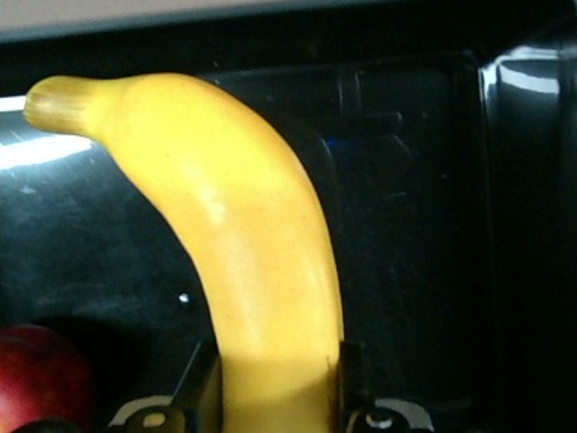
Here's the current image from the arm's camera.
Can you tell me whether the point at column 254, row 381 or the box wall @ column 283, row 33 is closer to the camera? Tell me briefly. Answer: The point at column 254, row 381, it seems.
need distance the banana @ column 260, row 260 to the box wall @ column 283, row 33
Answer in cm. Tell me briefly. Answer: About 9.9cm, straight-line.
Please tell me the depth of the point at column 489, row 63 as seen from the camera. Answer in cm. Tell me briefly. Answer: 25.6cm or so.
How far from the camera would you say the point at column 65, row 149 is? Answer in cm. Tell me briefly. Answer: About 28.7cm.
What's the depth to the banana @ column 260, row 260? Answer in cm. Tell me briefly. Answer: About 14.3cm from the camera.
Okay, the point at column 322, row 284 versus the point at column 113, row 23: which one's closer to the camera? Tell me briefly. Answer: The point at column 322, row 284 sits closer.
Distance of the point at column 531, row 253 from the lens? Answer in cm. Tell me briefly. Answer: The depth is 23.1cm.
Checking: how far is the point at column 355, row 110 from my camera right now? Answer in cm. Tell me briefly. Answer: Maybe 26.9cm.
